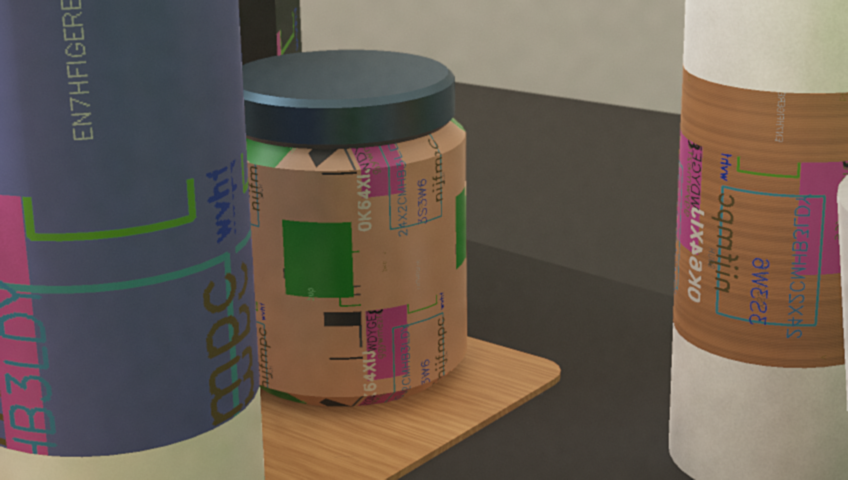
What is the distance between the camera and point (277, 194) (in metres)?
0.461

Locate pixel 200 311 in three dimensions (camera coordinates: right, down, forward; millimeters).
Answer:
(-53, 17, 370)

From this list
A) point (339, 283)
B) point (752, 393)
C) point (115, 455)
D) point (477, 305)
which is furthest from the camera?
point (477, 305)

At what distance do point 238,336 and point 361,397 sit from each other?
10.2 centimetres

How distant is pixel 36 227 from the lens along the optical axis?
35.0cm

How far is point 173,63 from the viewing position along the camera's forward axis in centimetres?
34.8

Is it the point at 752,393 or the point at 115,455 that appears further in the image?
the point at 752,393

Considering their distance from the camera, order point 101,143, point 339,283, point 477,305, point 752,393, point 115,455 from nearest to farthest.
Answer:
point 101,143, point 115,455, point 752,393, point 339,283, point 477,305

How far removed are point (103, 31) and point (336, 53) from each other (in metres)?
0.179

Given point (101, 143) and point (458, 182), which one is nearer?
point (101, 143)

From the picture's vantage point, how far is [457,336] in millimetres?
496

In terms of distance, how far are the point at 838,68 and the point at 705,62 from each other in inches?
1.36

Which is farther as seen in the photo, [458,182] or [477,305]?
[477,305]

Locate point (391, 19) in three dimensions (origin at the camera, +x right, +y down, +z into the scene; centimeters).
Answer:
(-8.2, -55.9, 395.5)

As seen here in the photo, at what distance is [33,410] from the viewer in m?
0.366

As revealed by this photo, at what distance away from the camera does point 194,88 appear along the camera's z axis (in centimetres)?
35.4

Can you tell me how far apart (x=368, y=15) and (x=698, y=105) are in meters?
3.629

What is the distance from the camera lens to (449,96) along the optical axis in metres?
0.475

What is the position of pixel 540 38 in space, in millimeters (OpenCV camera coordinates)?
(277, -480, 3716)

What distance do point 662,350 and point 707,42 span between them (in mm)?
154

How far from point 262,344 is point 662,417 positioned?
12.5 centimetres

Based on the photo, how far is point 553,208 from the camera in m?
2.919

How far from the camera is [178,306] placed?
365 mm
